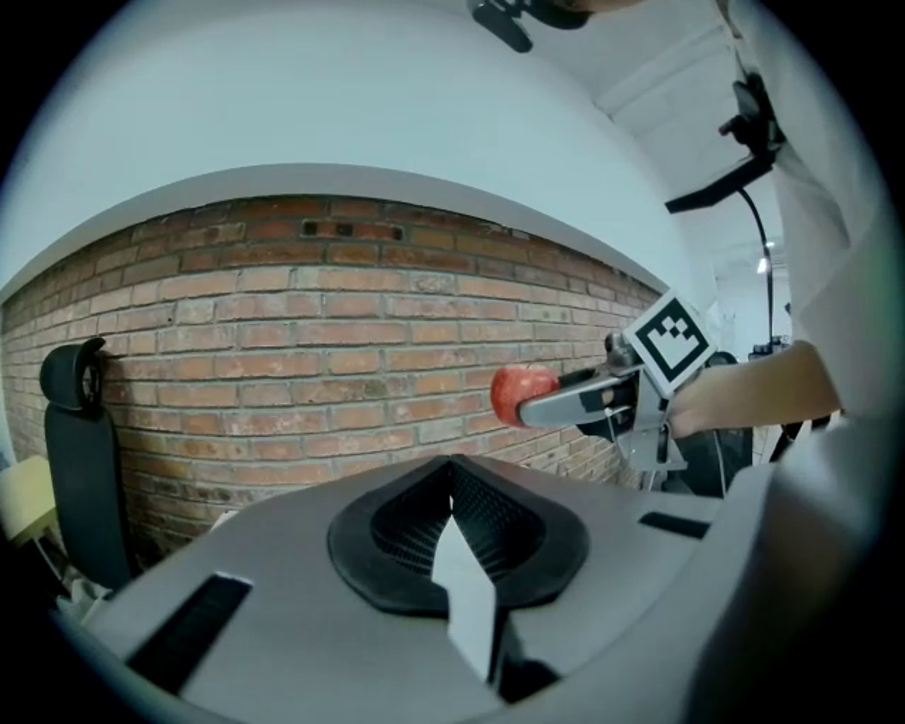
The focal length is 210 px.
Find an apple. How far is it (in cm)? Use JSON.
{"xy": [519, 395], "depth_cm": 20.6}
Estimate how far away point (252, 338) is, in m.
0.334
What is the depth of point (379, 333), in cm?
43.4
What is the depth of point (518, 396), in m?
0.206
